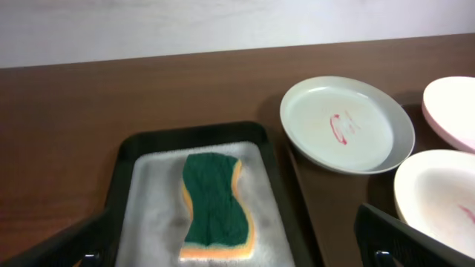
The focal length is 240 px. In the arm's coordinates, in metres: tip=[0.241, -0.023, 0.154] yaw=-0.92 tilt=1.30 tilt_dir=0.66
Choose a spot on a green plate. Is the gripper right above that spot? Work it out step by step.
Green plate: at (346, 124)
Going straight down, the gripper lands: below the image
Gap right in the image: about 0.163 m
Gap up in the image: about 0.239 m
Image right, in the arm's axes = (cos(yaw), sin(yaw)) = (cos(-0.92), sin(-0.92)) = (0.606, -0.796)
Image up, in the arm's axes = (-sin(yaw), cos(yaw)) = (0.796, 0.606)
Move = gap right * image right + gap up * image up = 0.163 * (0.606, -0.796) + 0.239 * (0.796, 0.606) = (0.289, 0.015) m
New position = tip + move = (0.241, -0.023) + (0.289, 0.015) = (0.530, -0.008) m
Distance to move = sqrt(0.289^2 + 0.015^2) = 0.289 m
Lined up (within 0.02 m)? 0.289 >= 0.02, so no
